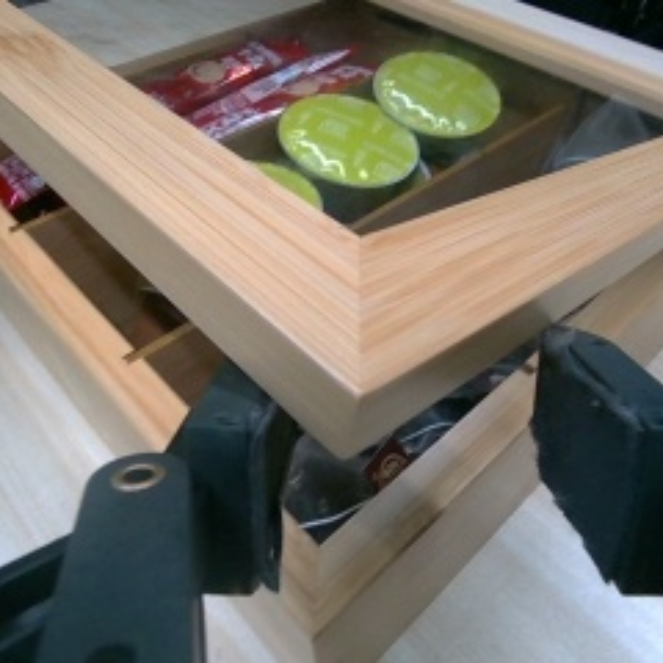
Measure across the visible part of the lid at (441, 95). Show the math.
True size ≈ 5.2 cm
Endpoints: (377, 95), (498, 95)
Apparent size = 498 - 377 = 121 px
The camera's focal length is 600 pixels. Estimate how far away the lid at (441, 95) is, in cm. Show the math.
Depth = focal length * true size / apparent size = 600 * 5.2 / 121 = 25.8 cm
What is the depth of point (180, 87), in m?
0.251
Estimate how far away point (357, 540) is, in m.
0.118
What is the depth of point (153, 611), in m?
0.048
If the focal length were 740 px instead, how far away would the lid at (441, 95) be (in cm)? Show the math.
Depth = focal length * true size / apparent size = 740 * 5.2 / 121 = 31.8 cm
